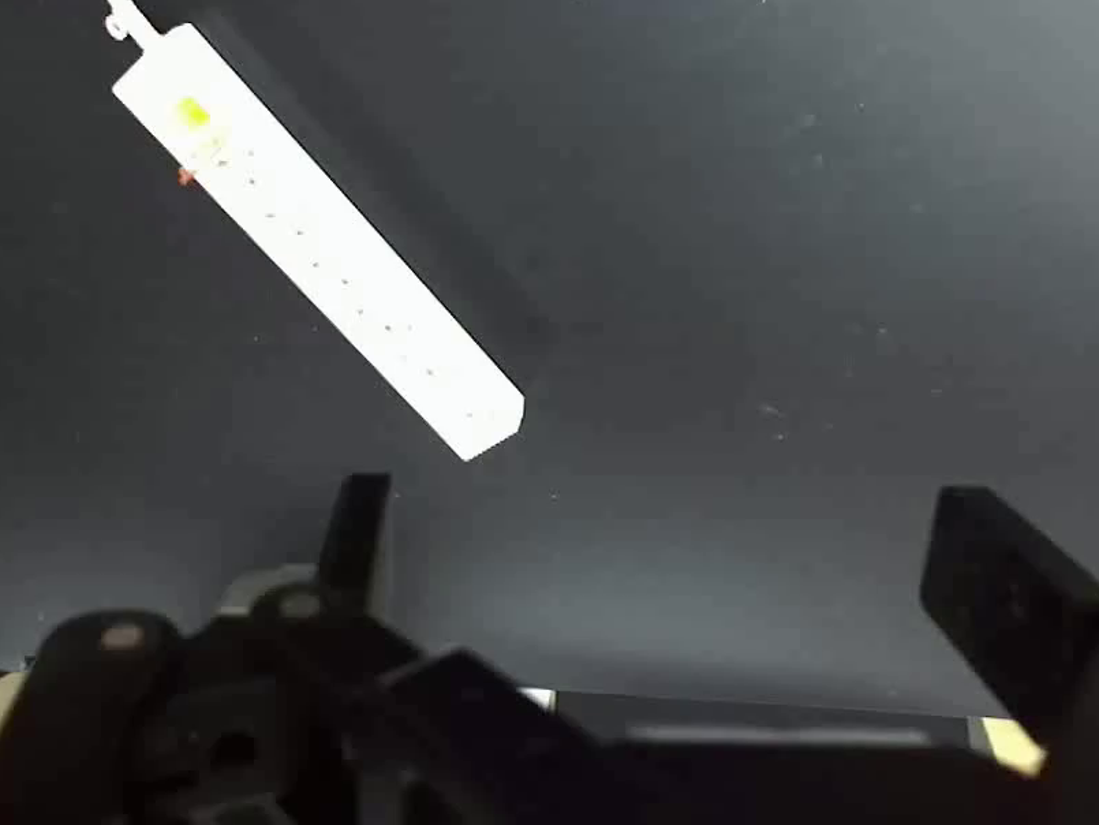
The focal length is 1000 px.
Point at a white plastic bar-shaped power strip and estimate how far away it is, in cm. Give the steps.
Position in the image: (183, 93)
Edges: (146, 51), (501, 439)
Size in the image = √((501 - 146)² + (439 - 51)²) = 526 px
Physical size ≈ 33.3 cm
Depth = focal length × physical size / size in the image = 1000 × 33.3 / 526 = 63.3 cm
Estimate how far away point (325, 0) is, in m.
0.573
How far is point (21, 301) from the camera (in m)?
0.718
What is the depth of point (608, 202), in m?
0.622
